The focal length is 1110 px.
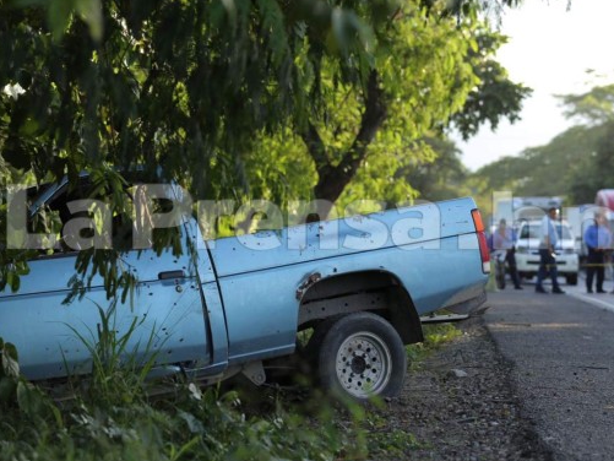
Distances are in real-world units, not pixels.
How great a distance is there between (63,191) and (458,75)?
11.5m

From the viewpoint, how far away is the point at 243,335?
7333 mm

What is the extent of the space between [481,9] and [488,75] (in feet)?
68.7

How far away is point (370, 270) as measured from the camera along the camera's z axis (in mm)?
7849

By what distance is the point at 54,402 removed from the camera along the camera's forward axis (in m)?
6.66

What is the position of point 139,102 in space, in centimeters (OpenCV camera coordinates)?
(-85, -65, 564)

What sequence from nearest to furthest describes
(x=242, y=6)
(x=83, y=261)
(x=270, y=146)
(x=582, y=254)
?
(x=242, y=6) < (x=83, y=261) < (x=270, y=146) < (x=582, y=254)

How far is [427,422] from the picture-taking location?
7528mm

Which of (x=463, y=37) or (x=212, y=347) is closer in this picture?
(x=212, y=347)

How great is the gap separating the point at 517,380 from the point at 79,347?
12.1 feet

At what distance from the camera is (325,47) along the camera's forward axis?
4873mm

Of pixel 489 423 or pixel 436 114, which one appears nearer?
pixel 489 423

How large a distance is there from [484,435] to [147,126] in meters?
2.94

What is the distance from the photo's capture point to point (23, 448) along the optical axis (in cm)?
556

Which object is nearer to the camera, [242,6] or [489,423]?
[242,6]

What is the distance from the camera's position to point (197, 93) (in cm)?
512

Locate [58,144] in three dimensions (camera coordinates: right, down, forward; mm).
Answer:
(-1219, -423, 5477)

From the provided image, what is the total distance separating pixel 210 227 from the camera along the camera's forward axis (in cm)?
712

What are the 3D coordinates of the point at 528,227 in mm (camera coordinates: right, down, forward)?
(6559, -91, 32844)

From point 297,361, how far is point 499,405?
149cm

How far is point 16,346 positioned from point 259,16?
3.15 metres

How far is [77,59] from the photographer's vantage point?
199 inches

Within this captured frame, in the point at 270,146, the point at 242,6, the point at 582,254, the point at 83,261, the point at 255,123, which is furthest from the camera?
the point at 582,254
